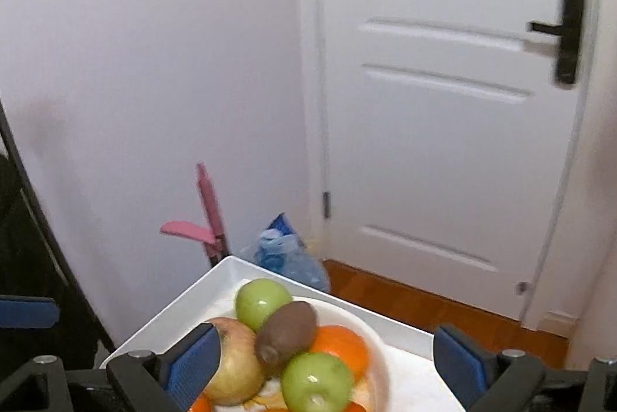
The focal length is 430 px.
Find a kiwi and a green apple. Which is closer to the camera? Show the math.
Kiwi: at (290, 328), depth ≈ 31.9 cm
Green apple: at (316, 381), depth ≈ 28.6 cm
Depths: 28.6 < 31.9
Answer: green apple
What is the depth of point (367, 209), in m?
1.453
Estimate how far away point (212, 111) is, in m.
1.003
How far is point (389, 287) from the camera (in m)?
1.540
